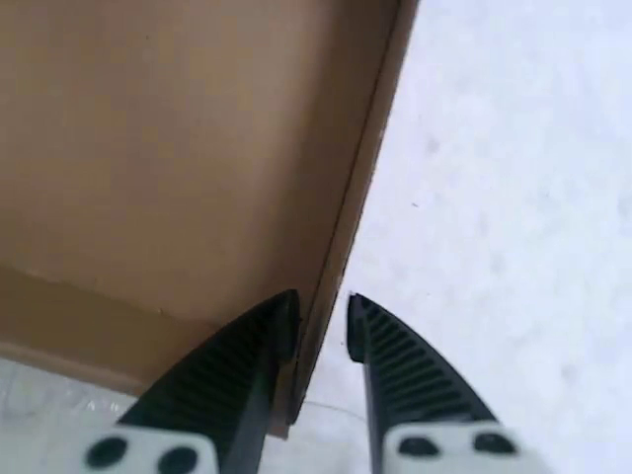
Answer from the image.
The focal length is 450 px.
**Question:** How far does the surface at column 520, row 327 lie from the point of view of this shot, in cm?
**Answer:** 15.9cm

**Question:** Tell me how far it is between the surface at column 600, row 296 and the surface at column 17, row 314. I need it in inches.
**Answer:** 7.5in

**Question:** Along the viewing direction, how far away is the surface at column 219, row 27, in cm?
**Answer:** 14.8cm

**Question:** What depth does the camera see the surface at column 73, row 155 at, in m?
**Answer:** 0.150m

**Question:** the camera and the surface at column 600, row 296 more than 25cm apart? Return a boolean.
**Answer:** False

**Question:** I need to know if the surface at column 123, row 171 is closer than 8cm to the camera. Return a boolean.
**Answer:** False

